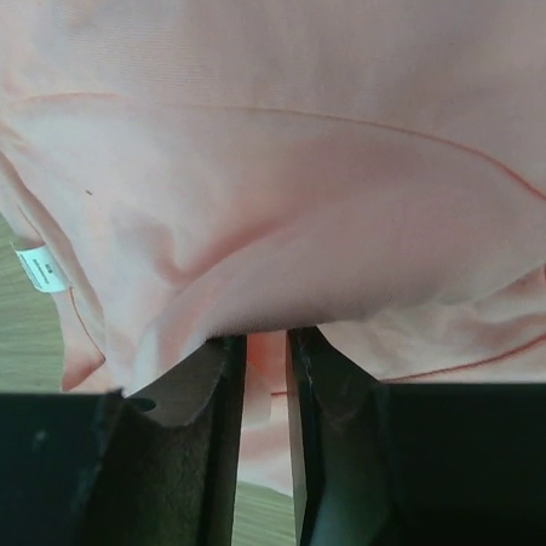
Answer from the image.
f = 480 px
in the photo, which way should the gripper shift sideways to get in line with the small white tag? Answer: left
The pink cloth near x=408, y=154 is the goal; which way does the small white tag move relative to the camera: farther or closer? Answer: closer
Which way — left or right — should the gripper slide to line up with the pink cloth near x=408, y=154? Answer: right
